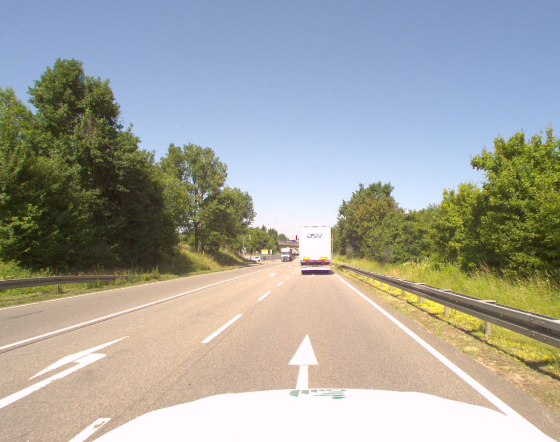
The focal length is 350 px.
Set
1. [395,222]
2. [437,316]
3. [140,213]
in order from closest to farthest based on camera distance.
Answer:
1. [437,316]
2. [140,213]
3. [395,222]

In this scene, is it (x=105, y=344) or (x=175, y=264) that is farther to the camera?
(x=175, y=264)

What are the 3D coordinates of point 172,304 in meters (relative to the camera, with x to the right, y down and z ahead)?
(-3.46, 2.71, 11.60)

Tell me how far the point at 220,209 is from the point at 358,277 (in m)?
28.2

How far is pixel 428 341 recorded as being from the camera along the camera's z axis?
18.8 feet

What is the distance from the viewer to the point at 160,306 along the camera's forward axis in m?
11.2

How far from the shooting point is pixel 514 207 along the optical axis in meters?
11.1

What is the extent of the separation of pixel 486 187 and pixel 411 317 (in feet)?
21.5

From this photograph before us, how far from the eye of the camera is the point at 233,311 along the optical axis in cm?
964

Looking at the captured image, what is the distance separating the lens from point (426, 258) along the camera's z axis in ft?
74.7

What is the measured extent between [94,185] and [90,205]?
2103 mm

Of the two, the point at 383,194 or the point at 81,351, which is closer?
the point at 81,351

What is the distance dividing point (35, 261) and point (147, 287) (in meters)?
5.58

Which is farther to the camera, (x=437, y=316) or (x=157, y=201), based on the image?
(x=157, y=201)

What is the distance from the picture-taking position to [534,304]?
787 cm

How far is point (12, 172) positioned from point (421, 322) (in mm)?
19705

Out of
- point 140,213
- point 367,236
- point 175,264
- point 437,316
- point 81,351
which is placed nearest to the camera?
point 81,351

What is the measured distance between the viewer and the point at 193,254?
46805 millimetres

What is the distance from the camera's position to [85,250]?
2136 centimetres

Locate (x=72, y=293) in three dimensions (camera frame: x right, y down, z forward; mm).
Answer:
(-8362, 2999, 15008)

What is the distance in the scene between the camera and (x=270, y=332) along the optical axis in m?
6.89

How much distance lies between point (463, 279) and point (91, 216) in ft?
72.5

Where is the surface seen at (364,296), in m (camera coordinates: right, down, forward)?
(3.18, 2.77, 12.58)
